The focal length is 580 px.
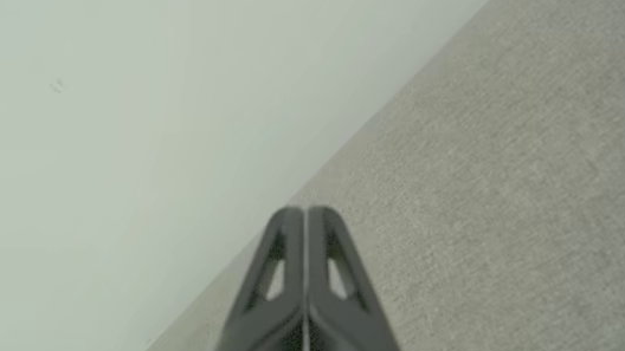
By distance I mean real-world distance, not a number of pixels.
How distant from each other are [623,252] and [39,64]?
2.161ft

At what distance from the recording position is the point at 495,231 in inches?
10.69

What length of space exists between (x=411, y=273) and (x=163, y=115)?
482 millimetres

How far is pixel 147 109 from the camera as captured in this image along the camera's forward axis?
70.1 centimetres

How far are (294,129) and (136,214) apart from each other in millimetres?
264

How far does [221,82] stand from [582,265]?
1.708ft

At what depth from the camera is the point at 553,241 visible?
24.0 centimetres

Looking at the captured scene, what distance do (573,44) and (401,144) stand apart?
0.132m

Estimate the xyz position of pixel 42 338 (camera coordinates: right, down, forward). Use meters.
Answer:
(-0.466, 0.280, 0.968)

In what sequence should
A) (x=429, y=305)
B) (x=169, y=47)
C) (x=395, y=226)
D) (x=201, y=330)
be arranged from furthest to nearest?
(x=169, y=47), (x=201, y=330), (x=395, y=226), (x=429, y=305)

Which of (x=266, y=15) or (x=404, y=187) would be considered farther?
(x=266, y=15)

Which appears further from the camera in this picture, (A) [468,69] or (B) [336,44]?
(B) [336,44]

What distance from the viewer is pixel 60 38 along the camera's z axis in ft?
2.152

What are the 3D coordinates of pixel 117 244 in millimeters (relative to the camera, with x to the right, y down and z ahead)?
(-285, 99, 832)

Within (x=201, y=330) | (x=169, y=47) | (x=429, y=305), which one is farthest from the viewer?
(x=169, y=47)

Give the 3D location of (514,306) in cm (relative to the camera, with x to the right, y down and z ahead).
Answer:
(8.4, 5.4, 23.9)

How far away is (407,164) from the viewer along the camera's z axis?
0.375m

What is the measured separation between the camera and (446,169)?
0.334 m

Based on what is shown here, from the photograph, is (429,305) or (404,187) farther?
(404,187)

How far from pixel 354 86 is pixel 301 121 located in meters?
0.078

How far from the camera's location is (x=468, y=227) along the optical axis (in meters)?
0.288

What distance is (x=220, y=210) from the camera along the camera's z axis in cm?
78.6

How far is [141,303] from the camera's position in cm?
90.2
